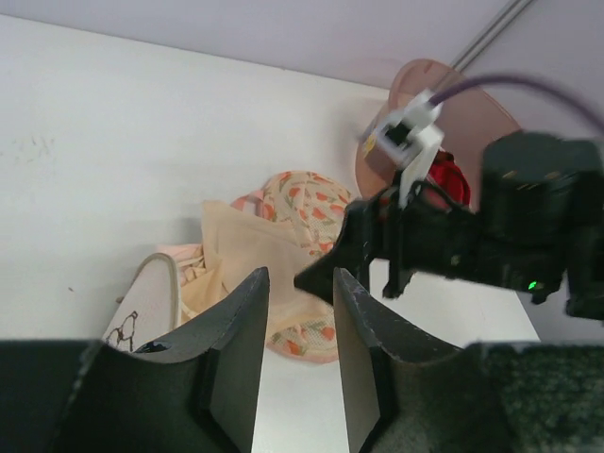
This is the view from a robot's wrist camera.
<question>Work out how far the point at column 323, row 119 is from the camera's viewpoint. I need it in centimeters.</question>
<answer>The point at column 323, row 119 sits about 75.2 centimeters away.</answer>
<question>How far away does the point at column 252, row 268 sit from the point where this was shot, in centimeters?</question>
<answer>The point at column 252, row 268 sits about 47.2 centimeters away.</answer>
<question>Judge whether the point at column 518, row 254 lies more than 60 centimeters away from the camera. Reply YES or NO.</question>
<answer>NO</answer>
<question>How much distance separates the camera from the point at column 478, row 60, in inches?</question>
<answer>The depth is 34.7 inches.</answer>
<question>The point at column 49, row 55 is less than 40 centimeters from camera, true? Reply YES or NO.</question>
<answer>NO</answer>
